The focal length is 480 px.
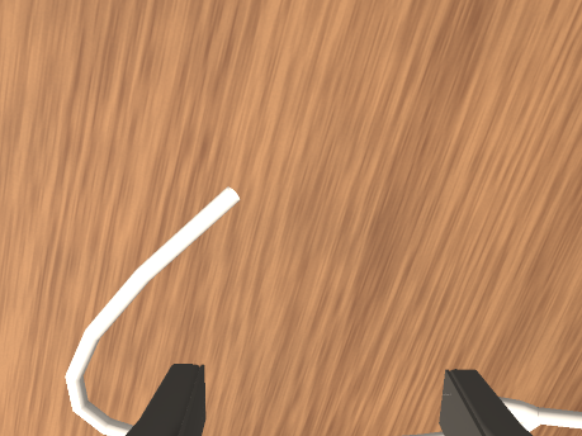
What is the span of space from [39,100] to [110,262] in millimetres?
52

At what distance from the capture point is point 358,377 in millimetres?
165

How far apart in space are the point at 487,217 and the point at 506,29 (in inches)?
2.14

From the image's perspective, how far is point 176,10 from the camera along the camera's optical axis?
0.428 feet

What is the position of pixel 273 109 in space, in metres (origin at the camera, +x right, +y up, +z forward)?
(-0.005, 0.031, 0.139)

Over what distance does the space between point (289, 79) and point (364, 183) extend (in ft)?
0.123

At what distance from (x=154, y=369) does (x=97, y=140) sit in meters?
0.078

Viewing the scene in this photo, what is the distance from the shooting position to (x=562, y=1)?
13.0 centimetres

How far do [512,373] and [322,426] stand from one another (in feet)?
0.223

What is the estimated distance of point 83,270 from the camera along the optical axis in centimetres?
15.3

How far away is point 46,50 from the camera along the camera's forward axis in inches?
5.25

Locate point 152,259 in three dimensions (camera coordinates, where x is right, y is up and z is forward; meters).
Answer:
(-0.042, -0.012, 0.147)

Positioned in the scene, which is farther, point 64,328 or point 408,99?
point 64,328

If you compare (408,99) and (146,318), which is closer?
(408,99)

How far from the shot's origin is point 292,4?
130 mm

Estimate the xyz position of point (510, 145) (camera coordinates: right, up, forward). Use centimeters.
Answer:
(6.5, 2.2, 14.2)

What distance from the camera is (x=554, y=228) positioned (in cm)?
15.0

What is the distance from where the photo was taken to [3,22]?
0.131 m

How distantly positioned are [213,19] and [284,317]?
0.093 m

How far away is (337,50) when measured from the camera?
13.4cm
